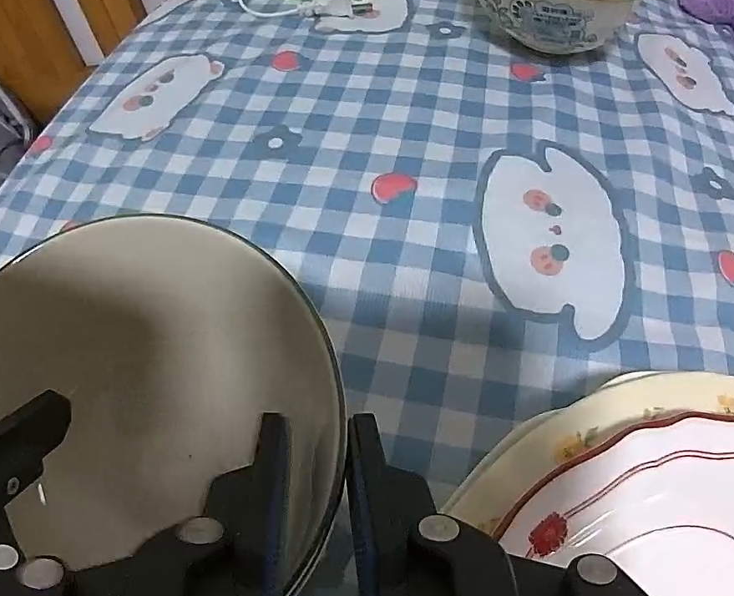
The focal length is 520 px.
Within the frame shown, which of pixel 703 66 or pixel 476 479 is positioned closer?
pixel 476 479

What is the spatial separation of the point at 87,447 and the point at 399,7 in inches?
14.53

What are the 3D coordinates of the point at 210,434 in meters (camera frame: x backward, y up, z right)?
(-0.144, -0.041, -0.046)

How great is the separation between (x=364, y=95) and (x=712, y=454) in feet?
0.866

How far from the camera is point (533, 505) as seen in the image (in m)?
0.123

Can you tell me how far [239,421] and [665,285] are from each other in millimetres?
199

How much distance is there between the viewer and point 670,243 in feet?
0.750

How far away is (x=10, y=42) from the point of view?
2.063ft

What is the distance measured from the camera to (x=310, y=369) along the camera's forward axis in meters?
0.114

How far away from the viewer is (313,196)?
25.5 centimetres

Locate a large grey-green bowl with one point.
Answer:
(113, 328)

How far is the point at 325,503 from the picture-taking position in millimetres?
98

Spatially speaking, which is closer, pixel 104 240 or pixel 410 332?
pixel 104 240

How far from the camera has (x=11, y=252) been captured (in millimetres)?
251

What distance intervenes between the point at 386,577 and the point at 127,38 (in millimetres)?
452

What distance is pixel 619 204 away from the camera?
242 millimetres

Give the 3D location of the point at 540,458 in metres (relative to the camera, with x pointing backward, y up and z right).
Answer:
(-0.141, -0.047, 0.052)

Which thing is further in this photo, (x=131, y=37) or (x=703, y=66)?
(x=131, y=37)
